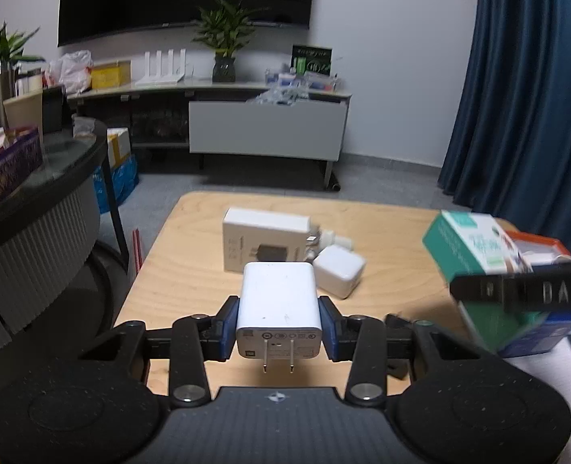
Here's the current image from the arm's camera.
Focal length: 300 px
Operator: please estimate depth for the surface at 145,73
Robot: 49.5 in
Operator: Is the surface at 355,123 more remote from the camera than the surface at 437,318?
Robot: yes
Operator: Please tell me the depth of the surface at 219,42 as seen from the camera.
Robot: 42.0 in
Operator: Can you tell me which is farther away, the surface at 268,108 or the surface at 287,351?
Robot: the surface at 268,108
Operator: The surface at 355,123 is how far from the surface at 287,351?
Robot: 62.8 in
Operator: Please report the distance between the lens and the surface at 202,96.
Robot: 42.8 in
